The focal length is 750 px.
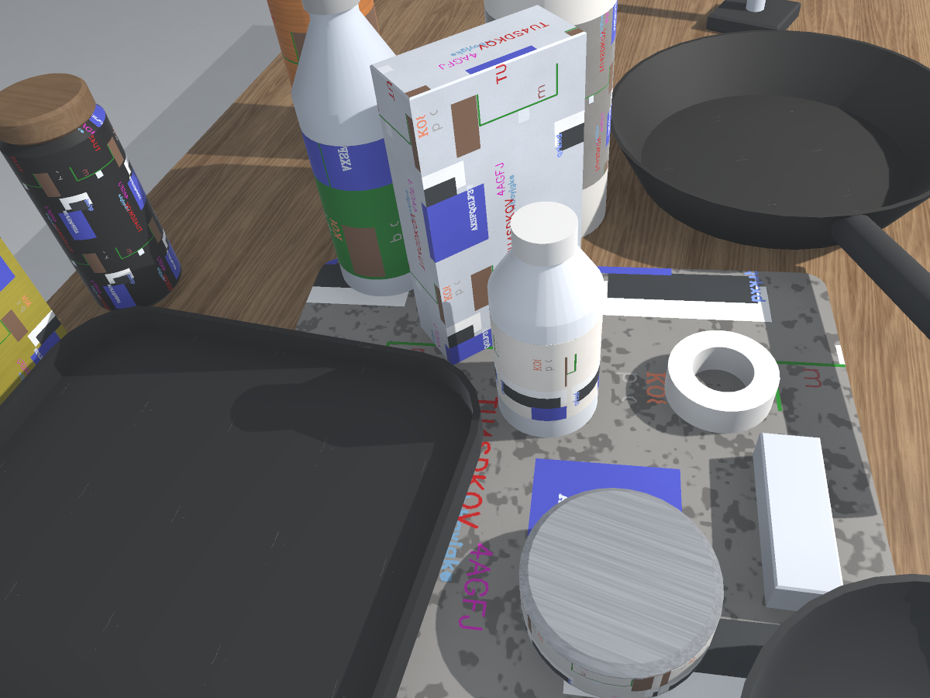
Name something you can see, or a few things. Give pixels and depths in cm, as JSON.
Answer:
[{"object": "block", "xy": [794, 521], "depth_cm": 33.6}]

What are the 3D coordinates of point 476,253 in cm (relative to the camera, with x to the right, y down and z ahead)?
(0.6, -5.0, 39.7)

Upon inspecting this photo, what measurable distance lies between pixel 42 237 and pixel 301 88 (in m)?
1.703

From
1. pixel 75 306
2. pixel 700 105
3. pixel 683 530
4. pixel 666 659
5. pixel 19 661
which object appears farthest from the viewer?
pixel 700 105

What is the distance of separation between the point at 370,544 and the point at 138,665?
0.115 meters

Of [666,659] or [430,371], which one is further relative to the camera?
[430,371]

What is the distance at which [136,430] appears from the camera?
0.431 metres

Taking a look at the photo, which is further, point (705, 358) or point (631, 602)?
point (705, 358)

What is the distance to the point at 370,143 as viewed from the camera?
41.0 cm

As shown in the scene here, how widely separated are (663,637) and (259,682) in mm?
175

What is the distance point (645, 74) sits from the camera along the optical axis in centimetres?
58.2

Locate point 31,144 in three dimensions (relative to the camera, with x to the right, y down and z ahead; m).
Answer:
(-0.238, -0.112, 0.409)

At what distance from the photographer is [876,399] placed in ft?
1.321

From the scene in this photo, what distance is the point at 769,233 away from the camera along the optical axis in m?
0.468

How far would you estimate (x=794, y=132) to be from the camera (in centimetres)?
56.9

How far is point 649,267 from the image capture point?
0.487m

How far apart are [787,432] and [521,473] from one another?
0.464 feet

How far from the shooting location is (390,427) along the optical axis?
0.415 metres
